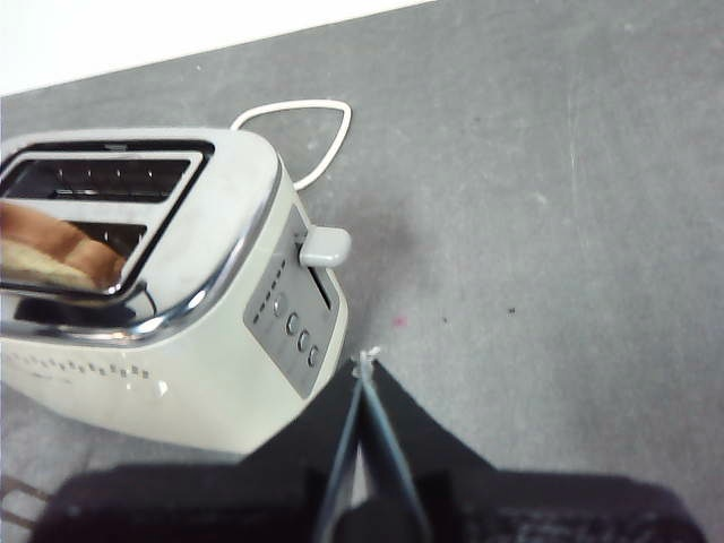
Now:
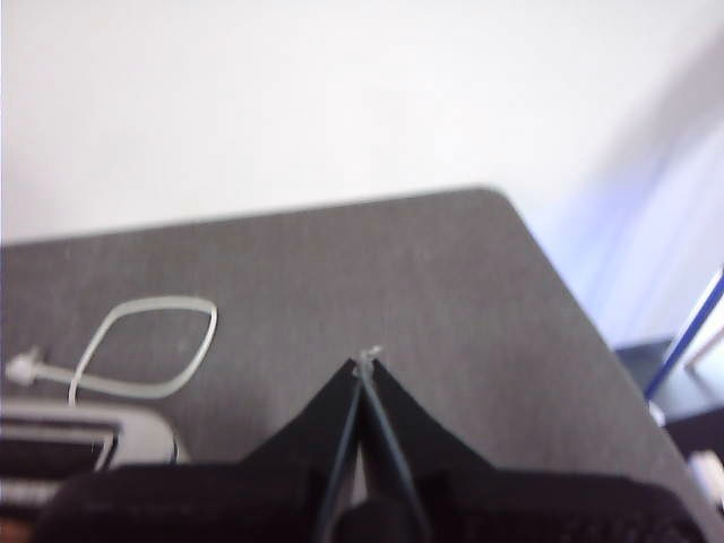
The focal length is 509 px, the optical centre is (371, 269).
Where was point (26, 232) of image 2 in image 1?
[159, 50]
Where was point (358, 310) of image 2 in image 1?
[528, 96]
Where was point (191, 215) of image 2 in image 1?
[323, 16]
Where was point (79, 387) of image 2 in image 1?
hidden
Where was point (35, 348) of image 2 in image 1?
hidden
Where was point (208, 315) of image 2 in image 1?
[341, 113]
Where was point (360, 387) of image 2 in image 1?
on the gripper
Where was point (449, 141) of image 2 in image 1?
out of view
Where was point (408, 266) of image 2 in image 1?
[602, 41]
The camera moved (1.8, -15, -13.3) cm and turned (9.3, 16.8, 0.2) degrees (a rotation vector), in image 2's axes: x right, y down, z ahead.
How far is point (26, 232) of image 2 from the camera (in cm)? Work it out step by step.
Match in image 1: (159, 50)
Lens distortion: small
With the camera's turn undone = (159, 50) rotated by (-9.3, -16.8, -0.2) degrees = (-27, 113)
Disparity in y = 113 − 232 = -119 px
Pixels from centre = 113 − 269 = -156 px
Depth = (focal length × move down − pixels from centre × move ahead) / disparity = (509 × (-15) − (-156) × (-13.3)) / (-119) = (-7635 − 2074.8) / (-119) = -9709.8 / (-119) = 81.6 cm
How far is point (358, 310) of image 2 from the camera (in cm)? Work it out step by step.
Match in image 1: (528, 96)
Lens distortion: small
With the camera's turn undone = (528, 96) rotated by (-9.3, -16.8, -0.2) degrees = (370, 190)
Disparity in y = 190 − 310 = -120 px
Pixels from centre = 190 − 269 = -79 px
Depth = (focal length × move down − pixels from centre × move ahead) / disparity = (509 × (-15) − (-79) × (-13.3)) / (-120) = (-7635 − 1050.7) / (-120) = -8685.7 / (-120) = 72.4 cm
